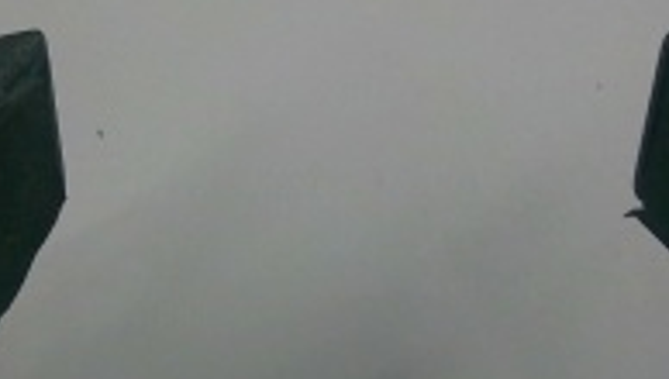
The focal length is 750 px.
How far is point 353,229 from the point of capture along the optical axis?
16.4 cm

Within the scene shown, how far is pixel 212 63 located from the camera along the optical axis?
0.633ft

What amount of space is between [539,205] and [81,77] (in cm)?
11.9

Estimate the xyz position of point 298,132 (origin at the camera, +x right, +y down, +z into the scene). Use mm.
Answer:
(-9, -14, 179)

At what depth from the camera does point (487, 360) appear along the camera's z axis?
0.482 ft

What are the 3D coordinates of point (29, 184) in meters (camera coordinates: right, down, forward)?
(-0.037, -0.001, 0.088)

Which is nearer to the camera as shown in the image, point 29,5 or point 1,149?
point 1,149

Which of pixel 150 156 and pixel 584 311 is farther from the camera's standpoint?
pixel 150 156

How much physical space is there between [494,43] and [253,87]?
2.50 inches

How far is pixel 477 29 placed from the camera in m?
0.196

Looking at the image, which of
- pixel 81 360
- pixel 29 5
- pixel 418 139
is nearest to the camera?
pixel 81 360

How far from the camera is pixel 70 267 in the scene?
0.161m

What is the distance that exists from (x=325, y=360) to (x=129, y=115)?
7.9 centimetres

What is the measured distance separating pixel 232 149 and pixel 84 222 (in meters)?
0.037

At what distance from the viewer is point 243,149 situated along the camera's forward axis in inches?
6.95

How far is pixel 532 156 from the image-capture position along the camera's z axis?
173 millimetres

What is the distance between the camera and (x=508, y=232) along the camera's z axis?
6.39 inches

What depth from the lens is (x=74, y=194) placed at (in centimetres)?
17.1

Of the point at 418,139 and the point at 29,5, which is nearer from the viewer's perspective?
the point at 418,139

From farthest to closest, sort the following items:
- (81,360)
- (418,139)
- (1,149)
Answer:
(418,139) → (81,360) → (1,149)

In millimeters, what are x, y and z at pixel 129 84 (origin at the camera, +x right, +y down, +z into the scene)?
(-53, -27, 190)

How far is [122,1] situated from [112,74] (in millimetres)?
29

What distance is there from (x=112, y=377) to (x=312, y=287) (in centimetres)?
4.3
